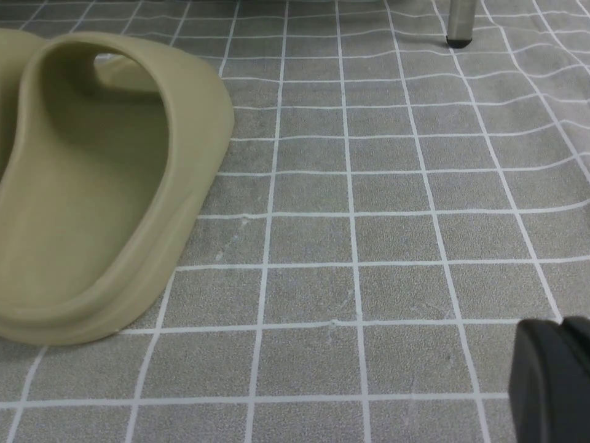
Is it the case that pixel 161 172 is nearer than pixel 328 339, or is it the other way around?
pixel 328 339

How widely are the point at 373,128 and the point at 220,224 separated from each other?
0.448 ft

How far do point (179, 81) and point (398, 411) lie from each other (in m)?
0.221

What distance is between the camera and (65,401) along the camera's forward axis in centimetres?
24.9

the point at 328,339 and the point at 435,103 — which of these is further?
the point at 435,103

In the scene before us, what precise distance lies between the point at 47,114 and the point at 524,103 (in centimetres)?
32.2

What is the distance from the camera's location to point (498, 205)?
328 millimetres

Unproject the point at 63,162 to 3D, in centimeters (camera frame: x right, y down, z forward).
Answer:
(-13.4, -3.4, 33.3)

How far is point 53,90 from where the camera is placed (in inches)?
13.36

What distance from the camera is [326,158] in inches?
14.54

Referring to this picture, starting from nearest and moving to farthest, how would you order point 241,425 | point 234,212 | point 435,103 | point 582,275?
point 241,425 → point 582,275 → point 234,212 → point 435,103

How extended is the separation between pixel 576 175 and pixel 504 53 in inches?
6.45

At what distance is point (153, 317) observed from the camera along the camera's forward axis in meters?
0.280

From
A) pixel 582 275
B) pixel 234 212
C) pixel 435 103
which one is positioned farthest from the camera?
pixel 435 103

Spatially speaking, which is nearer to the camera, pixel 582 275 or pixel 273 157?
pixel 582 275

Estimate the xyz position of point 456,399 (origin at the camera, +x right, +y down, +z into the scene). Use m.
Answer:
(0.070, 0.077, 0.239)

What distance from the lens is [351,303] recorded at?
11.03 inches

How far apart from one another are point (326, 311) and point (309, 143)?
145mm

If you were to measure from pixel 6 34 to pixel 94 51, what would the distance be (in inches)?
2.67

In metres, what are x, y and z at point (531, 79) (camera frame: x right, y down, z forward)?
(0.184, -0.111, 0.428)

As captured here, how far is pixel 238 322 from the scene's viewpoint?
0.904 feet

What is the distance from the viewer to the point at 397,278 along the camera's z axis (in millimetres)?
291

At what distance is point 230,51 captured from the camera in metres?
0.484
